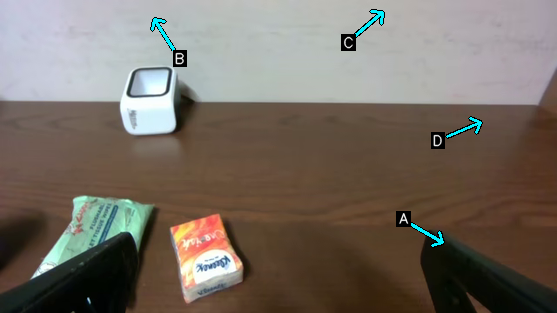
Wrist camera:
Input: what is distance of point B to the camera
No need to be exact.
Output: 0.52 metres
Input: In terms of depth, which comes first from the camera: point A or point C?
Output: point A
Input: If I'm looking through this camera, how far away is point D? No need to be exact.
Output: 0.52 metres
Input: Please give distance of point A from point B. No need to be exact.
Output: 0.58 metres
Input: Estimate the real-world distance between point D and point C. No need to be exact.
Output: 0.27 metres
